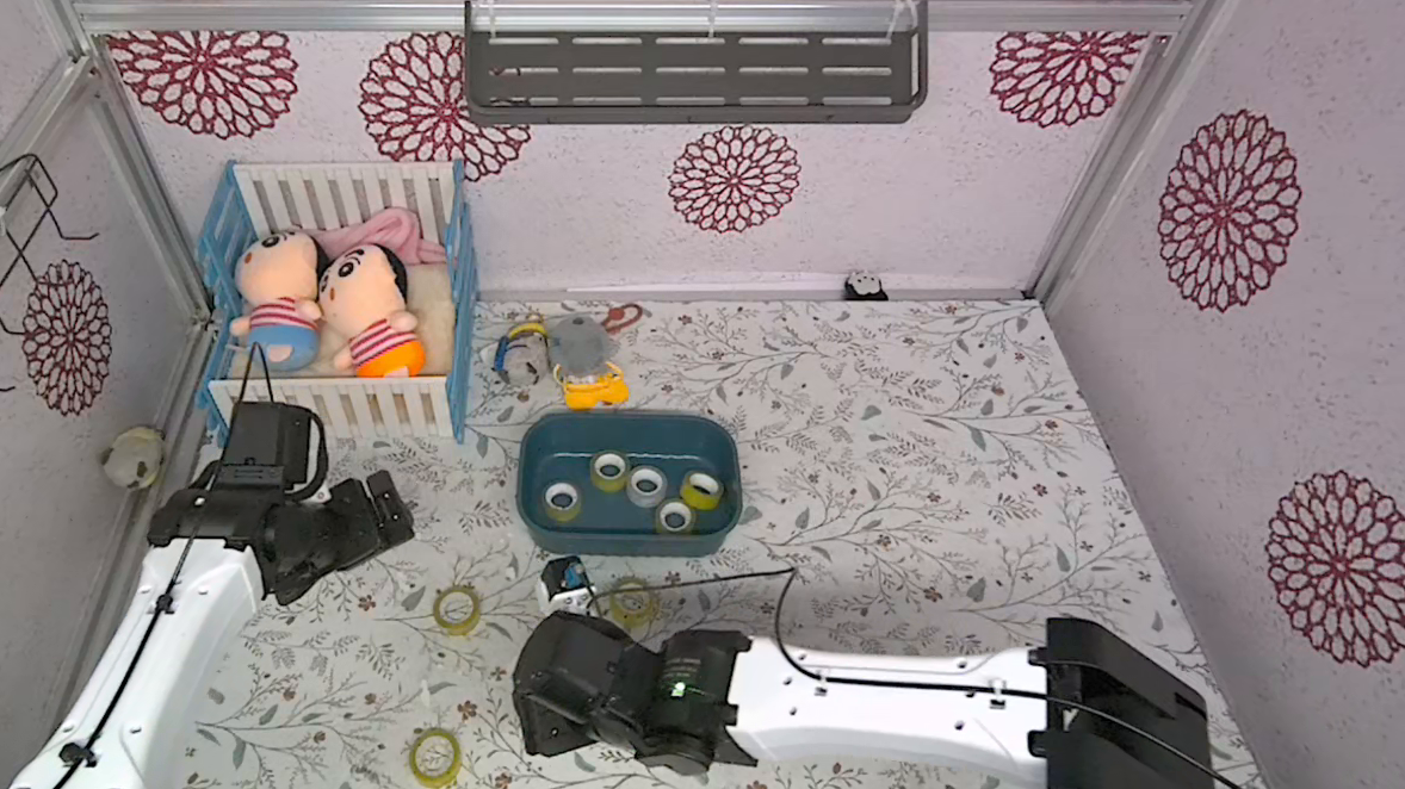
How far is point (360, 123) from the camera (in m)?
1.079
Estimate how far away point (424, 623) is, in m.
0.937
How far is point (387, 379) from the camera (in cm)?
103.0
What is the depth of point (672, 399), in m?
1.133
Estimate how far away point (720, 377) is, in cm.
116.1
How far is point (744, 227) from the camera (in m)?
1.223
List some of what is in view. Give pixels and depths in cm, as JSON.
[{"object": "clear transparent tape roll", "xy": [648, 485], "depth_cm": 103.5}, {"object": "grey plush toy blue straps", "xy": [522, 353], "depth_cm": 111.7}, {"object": "teal plastic storage box", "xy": [588, 484], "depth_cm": 104.3}, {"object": "orange plush doll", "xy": [364, 290], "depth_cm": 104.7}, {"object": "pink blanket", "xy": [400, 229], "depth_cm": 112.4}]
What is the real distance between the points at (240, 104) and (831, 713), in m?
0.925
